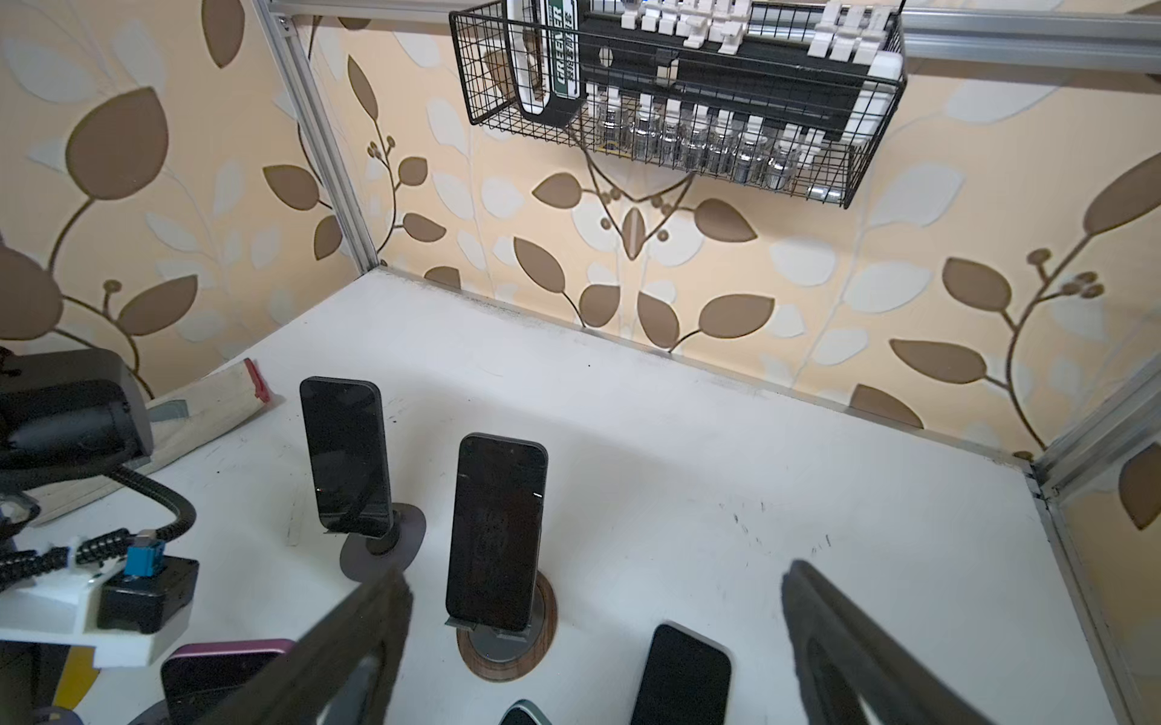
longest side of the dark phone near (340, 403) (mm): 145
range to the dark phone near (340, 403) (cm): 35.4
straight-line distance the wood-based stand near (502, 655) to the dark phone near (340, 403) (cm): 25.1
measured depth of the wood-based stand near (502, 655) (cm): 35.7
